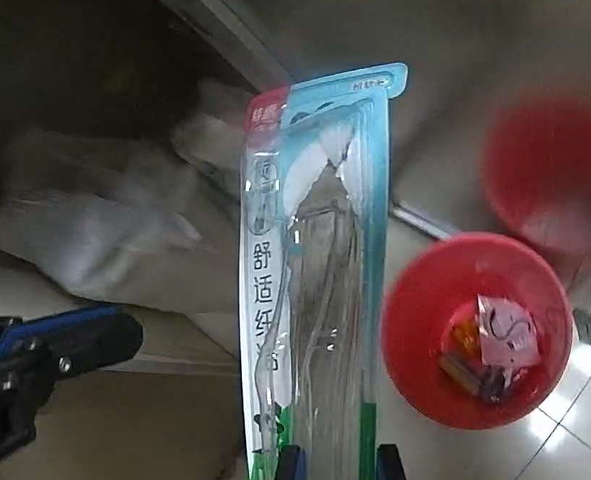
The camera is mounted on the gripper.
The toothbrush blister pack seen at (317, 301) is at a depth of 13 cm.
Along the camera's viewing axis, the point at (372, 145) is 13 cm out.
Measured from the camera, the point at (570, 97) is 19 cm away.
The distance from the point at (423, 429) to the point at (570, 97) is 54 cm.
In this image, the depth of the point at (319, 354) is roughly 12 cm.
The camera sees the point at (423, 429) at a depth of 59 cm.
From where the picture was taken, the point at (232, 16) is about 33 cm away.
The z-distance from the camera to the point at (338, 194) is 13 cm.
